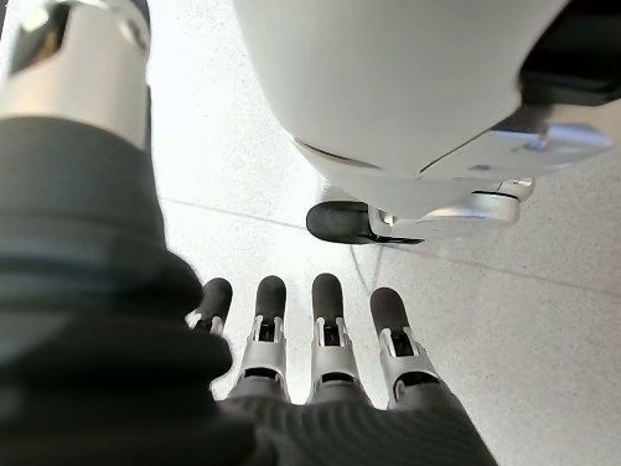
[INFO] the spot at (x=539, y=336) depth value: 25.9 in
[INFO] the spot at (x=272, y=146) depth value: 25.7 in
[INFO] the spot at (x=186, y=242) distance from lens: 26.1 in
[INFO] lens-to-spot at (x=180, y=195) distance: 25.9 in
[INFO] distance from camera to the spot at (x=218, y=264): 26.2 in
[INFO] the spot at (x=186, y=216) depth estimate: 26.0 in
